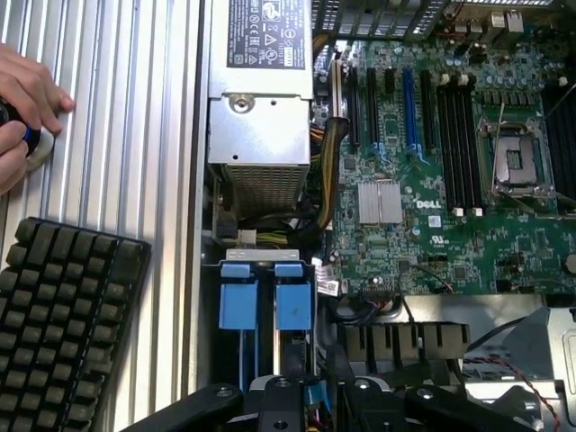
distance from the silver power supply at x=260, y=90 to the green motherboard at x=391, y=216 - 7.7 in
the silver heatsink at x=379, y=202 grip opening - 1.7 in
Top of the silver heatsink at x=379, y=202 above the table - 1.2 in
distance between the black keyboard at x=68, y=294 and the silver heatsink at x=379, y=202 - 12.0 in
